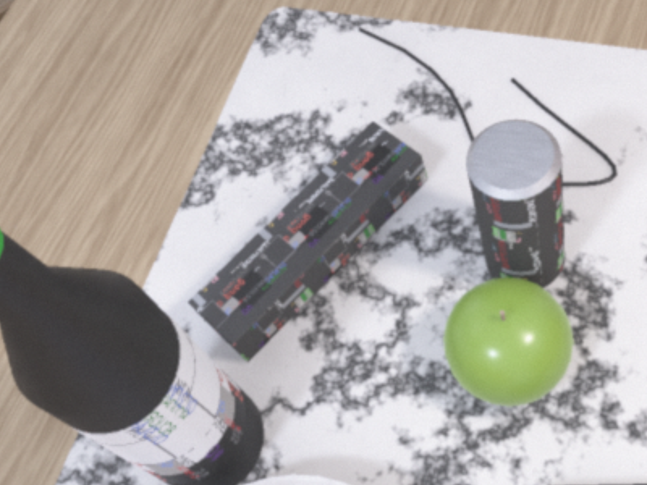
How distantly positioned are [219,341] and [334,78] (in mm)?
231

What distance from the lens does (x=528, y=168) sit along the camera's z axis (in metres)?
0.509

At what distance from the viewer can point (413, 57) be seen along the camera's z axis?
726mm

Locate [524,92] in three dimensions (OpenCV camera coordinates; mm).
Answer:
(150, -111, 688)

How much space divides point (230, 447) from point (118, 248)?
0.214 meters

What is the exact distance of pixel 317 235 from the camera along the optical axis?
63.6 cm

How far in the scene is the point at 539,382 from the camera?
1.767ft

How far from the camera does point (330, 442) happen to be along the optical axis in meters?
0.605

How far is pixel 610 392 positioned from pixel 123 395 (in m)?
0.302

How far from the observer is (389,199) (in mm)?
651

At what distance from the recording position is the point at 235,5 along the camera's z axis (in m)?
0.802

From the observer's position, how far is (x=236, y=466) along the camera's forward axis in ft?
1.930

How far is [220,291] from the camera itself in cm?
63.4

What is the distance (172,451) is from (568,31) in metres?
0.430

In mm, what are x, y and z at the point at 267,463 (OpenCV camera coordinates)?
(-36, 143, 609)

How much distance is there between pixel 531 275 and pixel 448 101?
0.175 metres

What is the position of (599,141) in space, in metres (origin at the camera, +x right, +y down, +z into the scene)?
(0.196, -0.072, 0.658)
